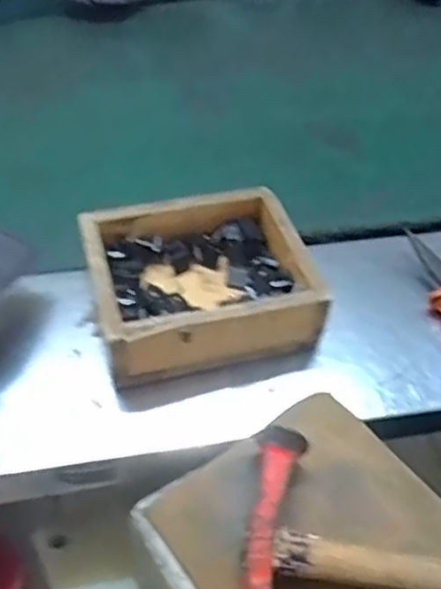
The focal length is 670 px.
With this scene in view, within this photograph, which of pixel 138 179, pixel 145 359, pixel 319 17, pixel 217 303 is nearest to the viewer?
pixel 145 359

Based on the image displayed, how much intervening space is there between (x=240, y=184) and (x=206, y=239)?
21.5 centimetres

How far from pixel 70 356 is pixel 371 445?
0.251 meters

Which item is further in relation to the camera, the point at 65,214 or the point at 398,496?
the point at 65,214

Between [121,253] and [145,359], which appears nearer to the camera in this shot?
[145,359]

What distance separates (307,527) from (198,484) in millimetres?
76

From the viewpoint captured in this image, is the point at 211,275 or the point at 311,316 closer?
the point at 311,316

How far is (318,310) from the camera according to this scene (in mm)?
533

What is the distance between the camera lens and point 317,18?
102.1 cm

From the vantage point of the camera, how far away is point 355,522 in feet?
1.430

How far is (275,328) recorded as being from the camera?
0.535 metres

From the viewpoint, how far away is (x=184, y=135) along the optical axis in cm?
84.0

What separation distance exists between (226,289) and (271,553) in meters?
0.247

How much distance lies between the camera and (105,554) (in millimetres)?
561

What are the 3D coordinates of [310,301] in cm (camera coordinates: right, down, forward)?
(7.1, 0.5, 52.7)

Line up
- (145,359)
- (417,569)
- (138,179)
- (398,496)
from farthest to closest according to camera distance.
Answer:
(138,179) → (145,359) → (398,496) → (417,569)

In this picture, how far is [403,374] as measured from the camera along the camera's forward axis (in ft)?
1.849

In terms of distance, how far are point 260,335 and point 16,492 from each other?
220mm

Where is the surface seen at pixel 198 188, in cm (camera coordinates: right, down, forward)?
(-2.8, -13.5, 83.9)

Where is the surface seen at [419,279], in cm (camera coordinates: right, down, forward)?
(18.5, -1.4, 62.4)

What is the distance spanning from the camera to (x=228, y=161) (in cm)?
81.8

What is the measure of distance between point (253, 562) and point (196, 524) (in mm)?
57

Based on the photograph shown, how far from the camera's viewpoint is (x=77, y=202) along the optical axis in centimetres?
86.2
